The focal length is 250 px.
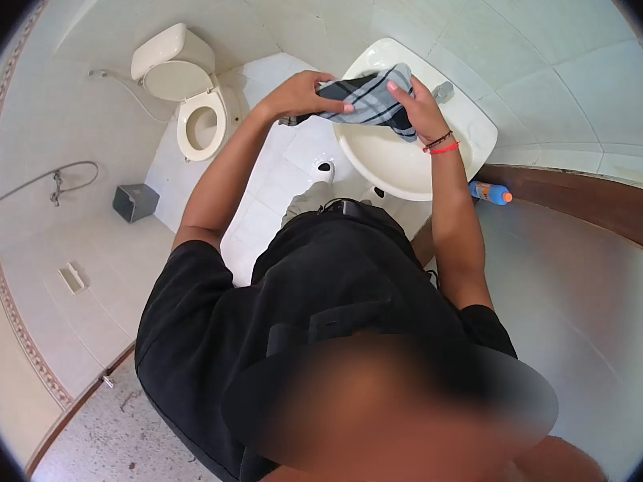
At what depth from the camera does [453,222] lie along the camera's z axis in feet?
1.191

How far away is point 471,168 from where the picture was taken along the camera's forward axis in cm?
65.9

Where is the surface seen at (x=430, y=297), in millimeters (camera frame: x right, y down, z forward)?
(128, 66, 265)

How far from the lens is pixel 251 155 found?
37.5 cm

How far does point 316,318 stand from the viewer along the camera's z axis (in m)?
0.196

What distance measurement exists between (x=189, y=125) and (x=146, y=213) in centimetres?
91.5

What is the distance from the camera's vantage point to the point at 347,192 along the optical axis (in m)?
1.543

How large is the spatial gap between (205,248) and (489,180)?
3.105 ft

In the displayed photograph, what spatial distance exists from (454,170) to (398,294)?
251mm

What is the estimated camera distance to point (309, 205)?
66.5cm

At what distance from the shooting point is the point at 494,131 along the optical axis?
604mm

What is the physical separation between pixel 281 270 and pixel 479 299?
303 millimetres

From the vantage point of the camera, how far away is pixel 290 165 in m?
1.536

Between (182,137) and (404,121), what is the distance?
54.74 inches

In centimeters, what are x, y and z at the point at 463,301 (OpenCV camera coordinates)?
(21.5, 9.1, 32.2)

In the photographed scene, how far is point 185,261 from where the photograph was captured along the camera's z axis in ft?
0.950

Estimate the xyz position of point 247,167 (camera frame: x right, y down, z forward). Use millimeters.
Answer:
(-123, -122, 384)
